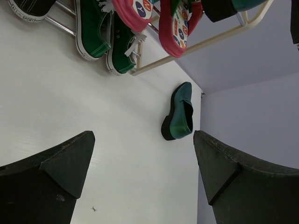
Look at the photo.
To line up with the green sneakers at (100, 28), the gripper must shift left.
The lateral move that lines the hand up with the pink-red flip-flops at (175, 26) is 6.2 centimeters to the right.
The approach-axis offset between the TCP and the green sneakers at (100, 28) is 36.6 centimeters.
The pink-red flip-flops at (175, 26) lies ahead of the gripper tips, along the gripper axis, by 32.5 centimeters.
